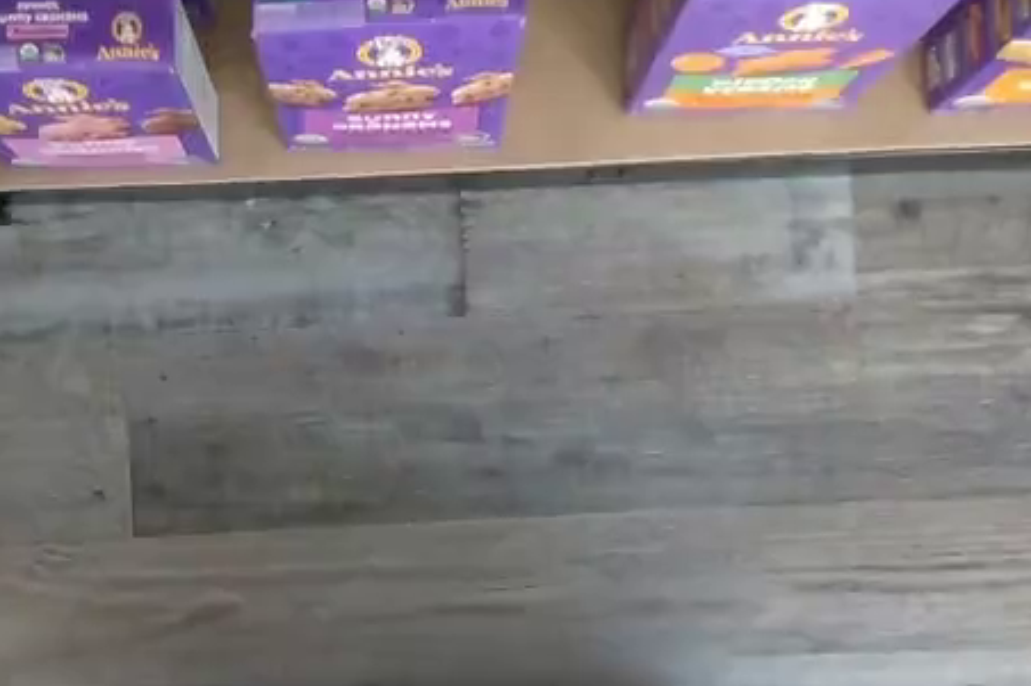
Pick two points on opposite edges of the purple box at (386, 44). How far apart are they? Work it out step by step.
True span ~ 13.6 cm
Endpoints: (259, 50), (521, 38)
Span in pixels = sqrt((521 - 259)**2 + (50 - 38)**2) = 262 px
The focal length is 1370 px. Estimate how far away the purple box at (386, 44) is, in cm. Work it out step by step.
Distance = focal length * true span / span in pixels = 1370 * 13.6 / 262 = 71.1 cm
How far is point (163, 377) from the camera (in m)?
0.966
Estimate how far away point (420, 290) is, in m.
0.958
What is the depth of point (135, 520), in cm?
96.2
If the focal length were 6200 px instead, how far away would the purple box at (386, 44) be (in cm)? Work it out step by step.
Distance = focal length * true span / span in pixels = 6200 * 13.6 / 262 = 321.8 cm
